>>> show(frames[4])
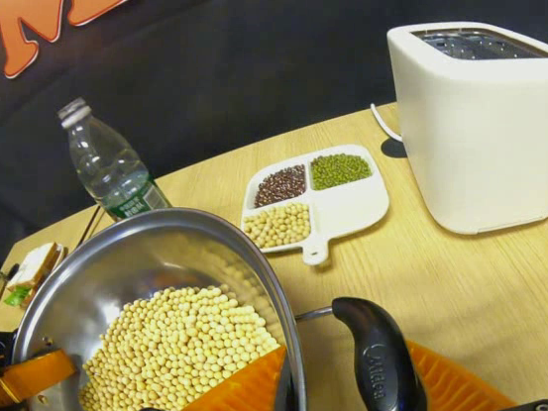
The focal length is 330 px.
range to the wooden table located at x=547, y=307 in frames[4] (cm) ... 13.8
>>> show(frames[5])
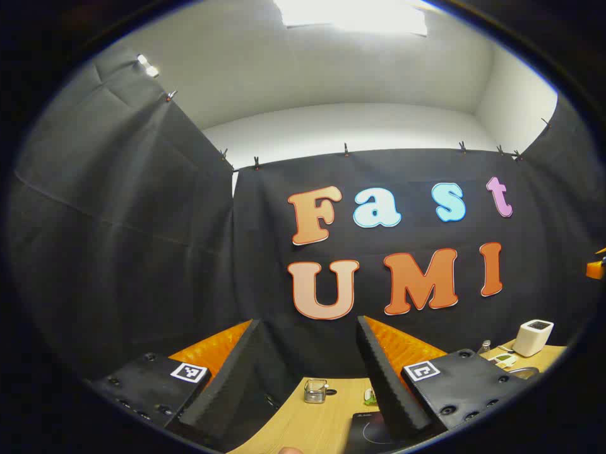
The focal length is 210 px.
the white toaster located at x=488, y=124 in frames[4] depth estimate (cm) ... 14.4
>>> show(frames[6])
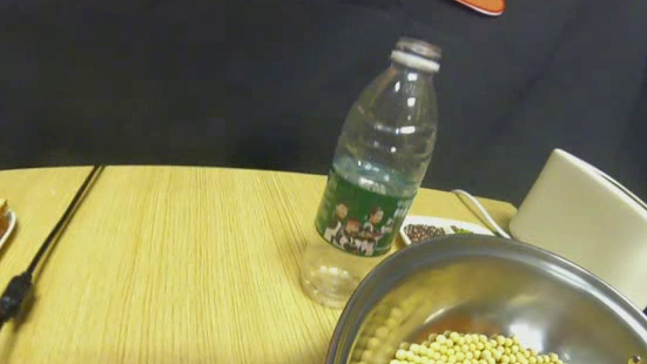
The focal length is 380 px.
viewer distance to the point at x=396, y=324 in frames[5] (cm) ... 65.2
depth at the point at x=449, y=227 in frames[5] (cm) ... 72.8
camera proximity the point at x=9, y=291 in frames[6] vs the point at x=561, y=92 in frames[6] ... point at x=9, y=291 in frames[6]
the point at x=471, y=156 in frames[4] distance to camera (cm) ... 16.2
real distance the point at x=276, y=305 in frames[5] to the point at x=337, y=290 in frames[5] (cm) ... 28.3
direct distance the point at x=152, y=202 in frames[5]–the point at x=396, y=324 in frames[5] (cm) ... 103.1
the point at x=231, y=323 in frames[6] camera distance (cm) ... 23.7
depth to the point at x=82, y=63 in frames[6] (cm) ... 37.5
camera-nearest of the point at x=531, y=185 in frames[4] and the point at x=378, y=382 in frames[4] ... point at x=378, y=382 in frames[4]
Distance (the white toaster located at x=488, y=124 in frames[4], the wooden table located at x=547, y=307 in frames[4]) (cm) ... 14.3
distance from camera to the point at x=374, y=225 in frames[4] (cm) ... 26.6
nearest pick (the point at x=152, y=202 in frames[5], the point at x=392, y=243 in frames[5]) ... point at x=152, y=202 in frames[5]
